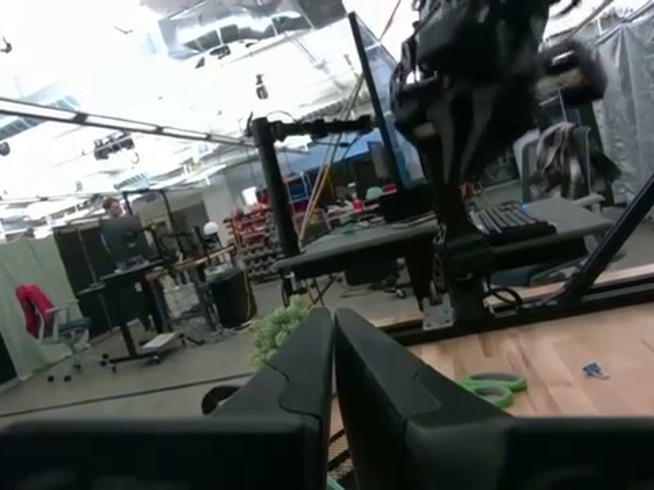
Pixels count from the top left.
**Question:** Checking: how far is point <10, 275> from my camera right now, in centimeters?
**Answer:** 387.1 centimeters.

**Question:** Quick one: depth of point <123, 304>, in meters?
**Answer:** 3.918 meters.

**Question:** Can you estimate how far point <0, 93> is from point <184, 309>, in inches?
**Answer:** 98.7 inches.

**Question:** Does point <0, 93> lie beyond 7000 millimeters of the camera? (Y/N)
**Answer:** N.

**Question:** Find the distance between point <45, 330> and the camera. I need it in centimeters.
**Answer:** 381.0 centimeters.

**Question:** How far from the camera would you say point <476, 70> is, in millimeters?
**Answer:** 386 millimeters.

